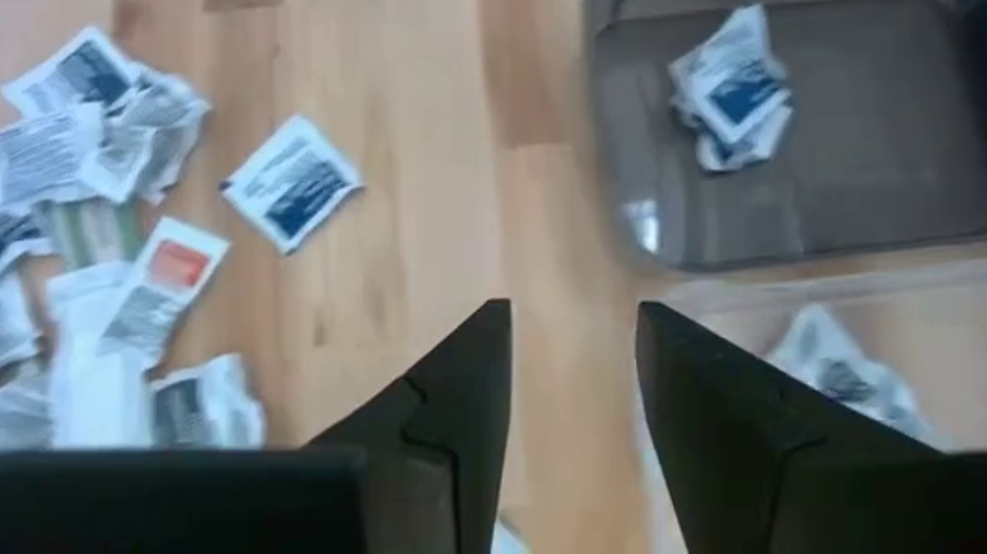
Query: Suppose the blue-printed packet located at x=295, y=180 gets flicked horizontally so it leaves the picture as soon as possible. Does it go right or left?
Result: left
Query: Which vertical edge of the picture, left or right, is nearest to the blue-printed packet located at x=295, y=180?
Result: left
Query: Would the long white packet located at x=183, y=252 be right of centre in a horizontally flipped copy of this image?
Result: yes
